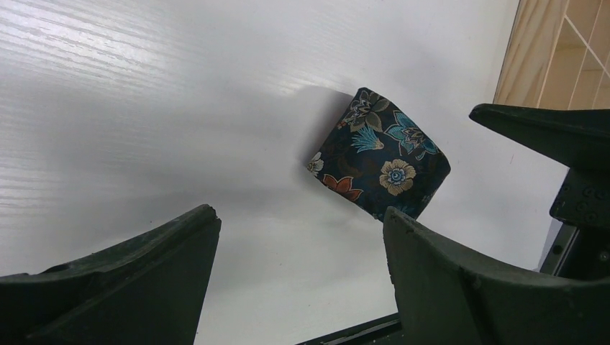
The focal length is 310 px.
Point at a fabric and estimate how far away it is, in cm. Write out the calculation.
Pixel: (380, 163)
Edge pixels: (334, 128), (432, 195)
Size in pixels = sqrt((432 - 334)^2 + (195 - 128)^2) = 119 px
Actual size ≈ 8.6 cm
Distance = focal length * actual size / size in pixels = 310 * 8.6 / 119 = 22.4 cm
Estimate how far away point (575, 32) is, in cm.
38.1
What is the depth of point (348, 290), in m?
0.303
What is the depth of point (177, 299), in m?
0.104
